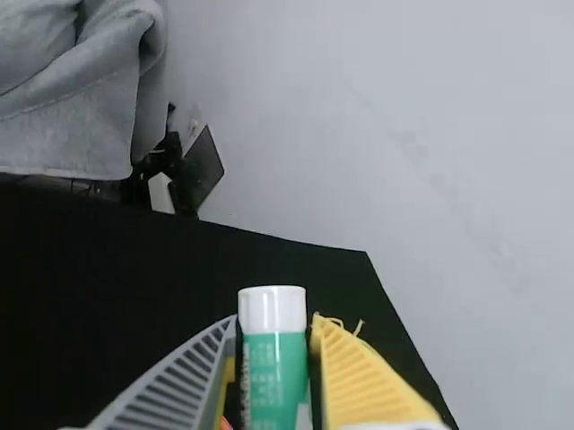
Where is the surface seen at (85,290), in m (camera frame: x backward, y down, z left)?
(-0.443, 0.084, 0.208)

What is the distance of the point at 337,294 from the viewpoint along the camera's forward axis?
692mm

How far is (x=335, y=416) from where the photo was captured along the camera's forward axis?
0.084 meters

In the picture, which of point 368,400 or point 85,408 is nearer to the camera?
point 368,400

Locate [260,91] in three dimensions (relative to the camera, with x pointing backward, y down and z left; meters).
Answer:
(-1.089, -0.324, 0.047)

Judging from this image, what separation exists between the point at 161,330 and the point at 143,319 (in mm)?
24

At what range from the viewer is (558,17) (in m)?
0.574

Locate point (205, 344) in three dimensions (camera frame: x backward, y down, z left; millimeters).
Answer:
(-108, 35, 19)

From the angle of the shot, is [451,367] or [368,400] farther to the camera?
[451,367]

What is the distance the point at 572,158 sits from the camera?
538 mm

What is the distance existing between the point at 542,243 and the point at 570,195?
2.82 inches

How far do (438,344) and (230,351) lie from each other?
2.131 feet

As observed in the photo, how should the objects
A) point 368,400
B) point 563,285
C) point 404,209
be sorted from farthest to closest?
point 404,209
point 563,285
point 368,400

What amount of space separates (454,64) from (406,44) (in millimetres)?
115

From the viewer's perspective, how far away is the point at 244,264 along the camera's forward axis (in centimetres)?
60.7

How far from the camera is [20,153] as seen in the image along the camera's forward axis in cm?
55.3

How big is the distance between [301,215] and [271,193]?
127mm

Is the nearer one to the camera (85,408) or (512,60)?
(85,408)

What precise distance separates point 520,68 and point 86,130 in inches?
25.85

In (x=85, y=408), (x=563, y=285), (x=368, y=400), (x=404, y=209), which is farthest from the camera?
(x=404, y=209)

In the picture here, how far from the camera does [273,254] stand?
0.658m

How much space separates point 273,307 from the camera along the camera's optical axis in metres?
0.123

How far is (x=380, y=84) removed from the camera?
31.43 inches
